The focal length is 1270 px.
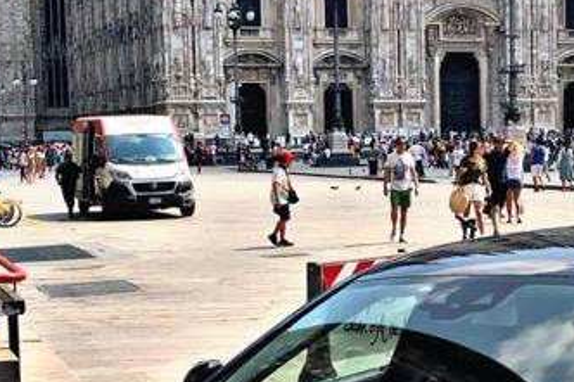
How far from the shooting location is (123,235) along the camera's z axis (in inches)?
882

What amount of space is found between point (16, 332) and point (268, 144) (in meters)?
51.8

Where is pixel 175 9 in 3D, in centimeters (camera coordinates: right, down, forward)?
(-506, -830, 5865)

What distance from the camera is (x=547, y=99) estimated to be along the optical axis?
208 feet

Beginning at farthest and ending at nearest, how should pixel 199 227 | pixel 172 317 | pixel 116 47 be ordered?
pixel 116 47, pixel 199 227, pixel 172 317

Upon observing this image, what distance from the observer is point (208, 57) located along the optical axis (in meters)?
59.0

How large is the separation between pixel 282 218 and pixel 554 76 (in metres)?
47.2

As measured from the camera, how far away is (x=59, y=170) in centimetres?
2773

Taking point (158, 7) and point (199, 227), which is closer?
point (199, 227)

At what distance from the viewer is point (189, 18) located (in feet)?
192

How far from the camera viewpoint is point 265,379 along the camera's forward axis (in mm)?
3712

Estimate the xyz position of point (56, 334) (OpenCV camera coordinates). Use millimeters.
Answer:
(-2029, 1267, 11507)

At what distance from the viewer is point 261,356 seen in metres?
3.83

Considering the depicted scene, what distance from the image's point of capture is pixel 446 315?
11.6 ft

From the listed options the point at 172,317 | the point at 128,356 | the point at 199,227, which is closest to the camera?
the point at 128,356

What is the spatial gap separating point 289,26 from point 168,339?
49.7 m

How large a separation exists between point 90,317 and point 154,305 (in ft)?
2.83

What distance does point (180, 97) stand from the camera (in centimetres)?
5916

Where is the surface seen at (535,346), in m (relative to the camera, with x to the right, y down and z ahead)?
(0.65, 0.41, 3.28)

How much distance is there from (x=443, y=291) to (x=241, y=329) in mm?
7708

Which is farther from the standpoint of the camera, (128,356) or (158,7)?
(158,7)

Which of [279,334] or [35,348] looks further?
[35,348]

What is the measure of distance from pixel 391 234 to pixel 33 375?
12.3 meters
